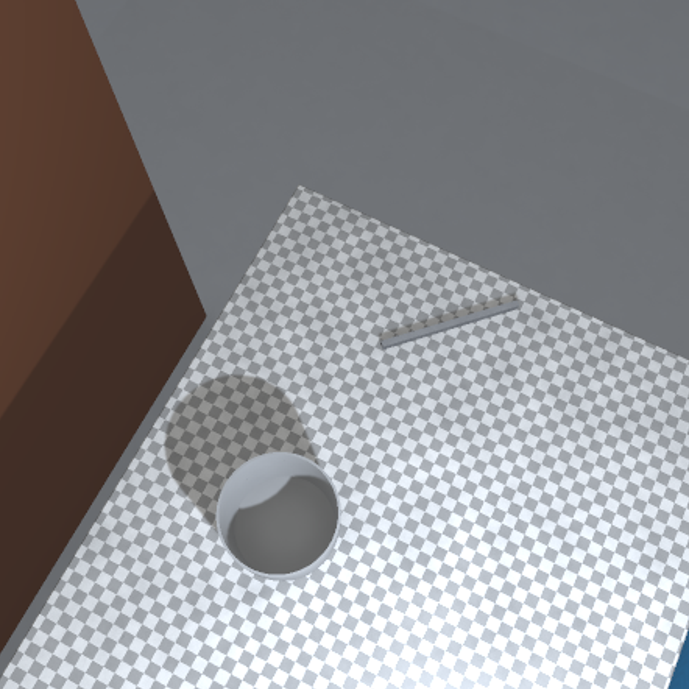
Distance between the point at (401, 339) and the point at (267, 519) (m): 0.28
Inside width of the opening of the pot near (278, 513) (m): 0.13
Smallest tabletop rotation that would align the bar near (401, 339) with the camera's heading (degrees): 71
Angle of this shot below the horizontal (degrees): 70
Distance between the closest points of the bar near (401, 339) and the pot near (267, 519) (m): 0.19
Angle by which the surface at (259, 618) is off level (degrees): 0
